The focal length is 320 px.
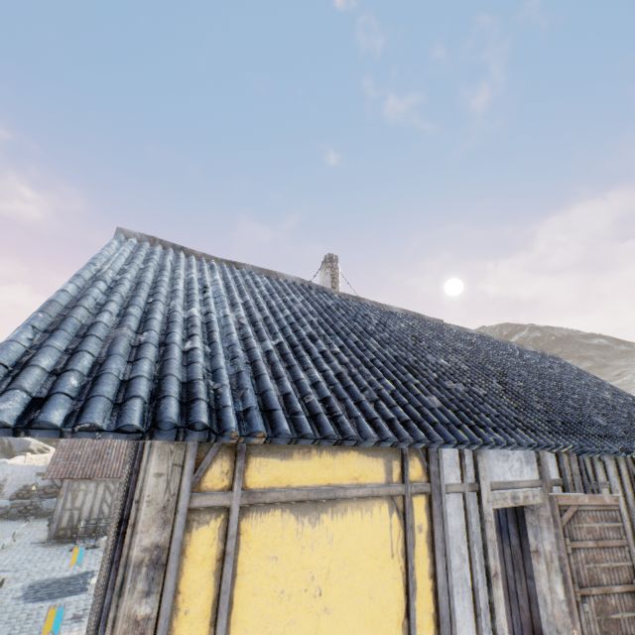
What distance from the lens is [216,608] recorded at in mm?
2238

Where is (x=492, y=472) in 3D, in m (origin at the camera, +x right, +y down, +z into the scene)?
(2.21, 1.96, 4.00)

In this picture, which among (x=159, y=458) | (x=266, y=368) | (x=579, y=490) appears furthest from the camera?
(x=579, y=490)

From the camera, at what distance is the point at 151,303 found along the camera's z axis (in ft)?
10.9

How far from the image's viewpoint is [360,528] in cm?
293

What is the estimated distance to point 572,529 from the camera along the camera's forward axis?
164 inches

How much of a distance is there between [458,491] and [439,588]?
0.94 m

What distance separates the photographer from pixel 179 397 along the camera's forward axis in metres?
2.14

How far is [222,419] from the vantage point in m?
2.07

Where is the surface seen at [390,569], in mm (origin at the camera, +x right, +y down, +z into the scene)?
(681, 2349, 2965)

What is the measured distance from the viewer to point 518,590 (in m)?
4.94

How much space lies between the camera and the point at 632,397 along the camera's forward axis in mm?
9117

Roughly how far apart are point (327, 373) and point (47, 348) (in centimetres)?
223

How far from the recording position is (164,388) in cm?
213

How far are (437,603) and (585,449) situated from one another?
2673mm

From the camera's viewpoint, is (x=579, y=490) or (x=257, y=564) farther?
(x=579, y=490)

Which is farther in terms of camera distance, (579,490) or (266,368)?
(579,490)

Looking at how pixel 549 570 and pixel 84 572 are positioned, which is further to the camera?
pixel 84 572

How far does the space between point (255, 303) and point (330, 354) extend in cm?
146

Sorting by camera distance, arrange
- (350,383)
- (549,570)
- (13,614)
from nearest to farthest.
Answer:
(350,383)
(549,570)
(13,614)

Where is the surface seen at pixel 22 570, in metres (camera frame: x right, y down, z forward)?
(-12.22, 10.46, 13.15)

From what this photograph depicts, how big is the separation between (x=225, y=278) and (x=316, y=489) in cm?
355

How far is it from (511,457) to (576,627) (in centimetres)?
194
